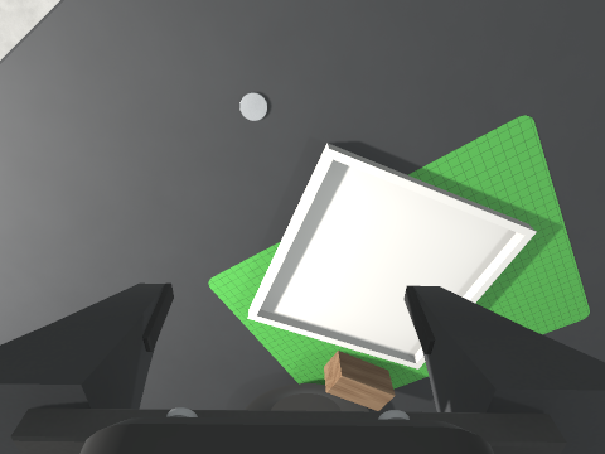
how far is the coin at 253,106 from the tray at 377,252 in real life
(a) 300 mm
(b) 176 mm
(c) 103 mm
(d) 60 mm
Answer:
b
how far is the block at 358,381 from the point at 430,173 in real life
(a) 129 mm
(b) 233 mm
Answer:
b
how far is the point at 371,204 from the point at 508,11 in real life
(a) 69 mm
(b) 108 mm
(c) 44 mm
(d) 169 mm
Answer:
d
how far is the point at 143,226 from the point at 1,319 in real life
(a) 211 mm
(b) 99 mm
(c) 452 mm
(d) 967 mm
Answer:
a
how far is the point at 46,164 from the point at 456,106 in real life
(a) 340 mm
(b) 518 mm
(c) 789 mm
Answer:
a
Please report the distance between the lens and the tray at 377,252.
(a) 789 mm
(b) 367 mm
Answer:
b
